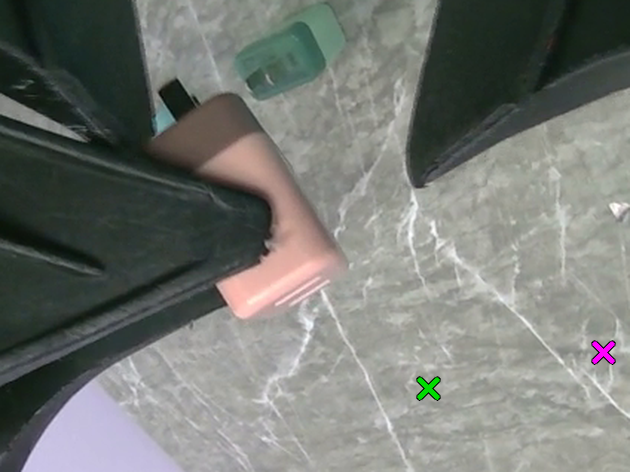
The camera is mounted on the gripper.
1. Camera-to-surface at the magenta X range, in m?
0.363 metres
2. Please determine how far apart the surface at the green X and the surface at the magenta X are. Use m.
0.130 metres
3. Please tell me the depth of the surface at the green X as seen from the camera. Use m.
0.448 metres
